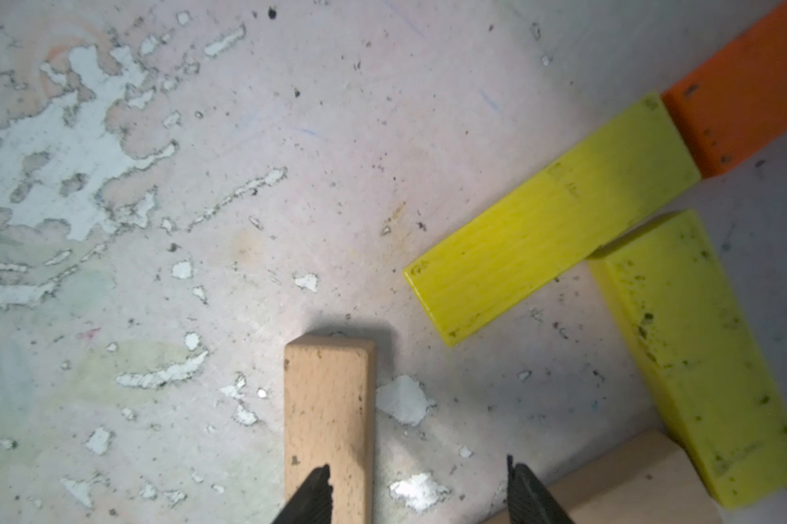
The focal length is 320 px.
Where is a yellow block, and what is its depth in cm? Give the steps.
Location: (660, 275)
Edge pixels: (638, 229), (766, 495)
Size in pixels = sqrt((766 - 638)^2 + (495 - 229)^2) = 295 px
True size: about 9.1 cm
Depth = focal length * true size / size in pixels = 320 * 9.1 / 295 = 9.9 cm
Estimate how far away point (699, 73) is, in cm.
9.2
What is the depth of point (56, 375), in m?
0.131
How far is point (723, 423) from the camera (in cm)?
10.2
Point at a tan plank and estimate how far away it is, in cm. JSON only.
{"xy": [329, 366], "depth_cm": 10.8}
